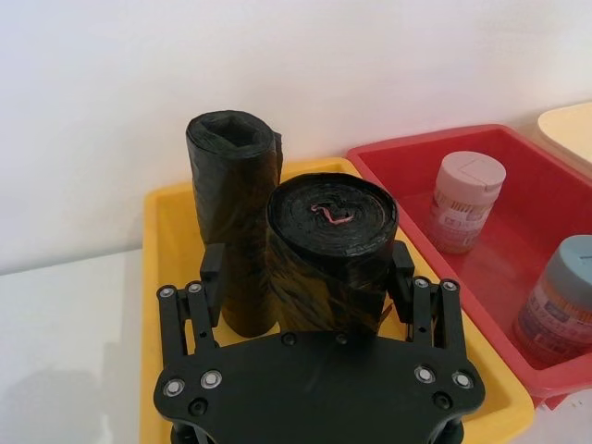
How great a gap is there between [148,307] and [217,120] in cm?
12.2

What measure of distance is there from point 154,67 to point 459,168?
250 mm

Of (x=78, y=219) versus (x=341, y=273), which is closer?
(x=341, y=273)

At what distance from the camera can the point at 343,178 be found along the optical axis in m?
0.149

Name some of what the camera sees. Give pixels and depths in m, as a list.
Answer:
- garbage bag [334, 217]: 0.131 m

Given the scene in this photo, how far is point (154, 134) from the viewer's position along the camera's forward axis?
28.6cm

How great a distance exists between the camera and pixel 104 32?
0.748ft

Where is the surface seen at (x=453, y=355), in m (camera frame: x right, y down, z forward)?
(0.049, 0.041, 0.111)

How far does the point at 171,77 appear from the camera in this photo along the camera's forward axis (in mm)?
258

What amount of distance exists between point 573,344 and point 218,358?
0.245m

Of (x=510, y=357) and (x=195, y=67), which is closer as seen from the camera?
(x=510, y=357)

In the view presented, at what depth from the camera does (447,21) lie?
1.010 ft

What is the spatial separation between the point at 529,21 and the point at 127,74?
1.173 ft

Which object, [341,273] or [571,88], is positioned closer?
[341,273]

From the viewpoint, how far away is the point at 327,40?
0.281m

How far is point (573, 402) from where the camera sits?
244 millimetres

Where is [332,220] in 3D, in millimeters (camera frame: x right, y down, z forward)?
(13, -1, 130)

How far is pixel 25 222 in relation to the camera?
11.93 inches
